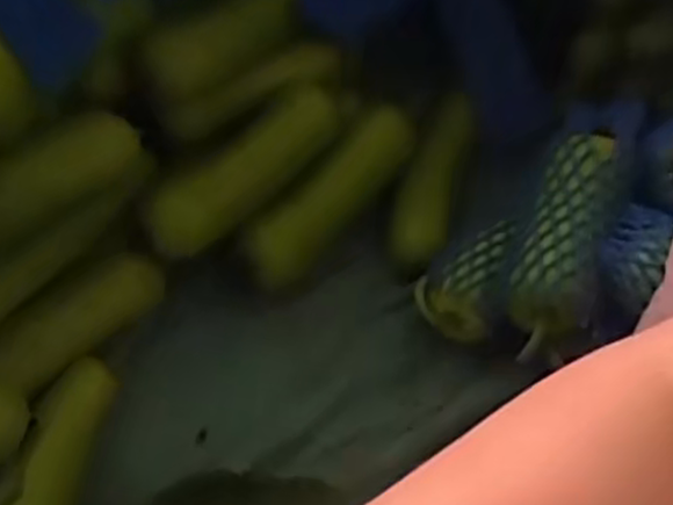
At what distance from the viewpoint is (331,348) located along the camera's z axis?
2.381ft

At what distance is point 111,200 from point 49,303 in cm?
9.1

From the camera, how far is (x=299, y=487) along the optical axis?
0.634 metres

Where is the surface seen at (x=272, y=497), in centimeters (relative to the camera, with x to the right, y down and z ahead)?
(-4.6, 17.4, 62.1)

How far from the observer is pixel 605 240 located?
0.644 m

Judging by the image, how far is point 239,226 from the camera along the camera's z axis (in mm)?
715

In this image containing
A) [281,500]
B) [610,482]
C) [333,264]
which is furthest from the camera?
[333,264]

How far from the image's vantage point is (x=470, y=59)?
82.7 cm

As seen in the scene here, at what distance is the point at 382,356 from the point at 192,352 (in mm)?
156

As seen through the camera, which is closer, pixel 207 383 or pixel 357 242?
pixel 207 383

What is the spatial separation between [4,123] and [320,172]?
0.273 metres

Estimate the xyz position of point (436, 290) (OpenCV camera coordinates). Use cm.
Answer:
(7.8, 3.1, 69.9)

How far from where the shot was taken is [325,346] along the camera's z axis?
28.58 inches

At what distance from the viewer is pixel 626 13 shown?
0.781 metres

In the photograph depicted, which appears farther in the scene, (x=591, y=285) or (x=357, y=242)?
(x=357, y=242)

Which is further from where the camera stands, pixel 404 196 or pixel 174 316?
pixel 404 196

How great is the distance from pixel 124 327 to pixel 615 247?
0.369 m

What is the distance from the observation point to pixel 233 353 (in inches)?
27.60

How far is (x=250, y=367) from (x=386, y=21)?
332 mm

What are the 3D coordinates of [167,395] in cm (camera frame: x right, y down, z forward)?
(-13.0, 11.0, 67.0)

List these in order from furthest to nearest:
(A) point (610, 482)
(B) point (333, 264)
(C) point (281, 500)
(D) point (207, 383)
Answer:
(B) point (333, 264)
(D) point (207, 383)
(C) point (281, 500)
(A) point (610, 482)

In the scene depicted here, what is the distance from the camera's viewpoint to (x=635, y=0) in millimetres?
773

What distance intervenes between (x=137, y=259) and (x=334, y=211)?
179 mm
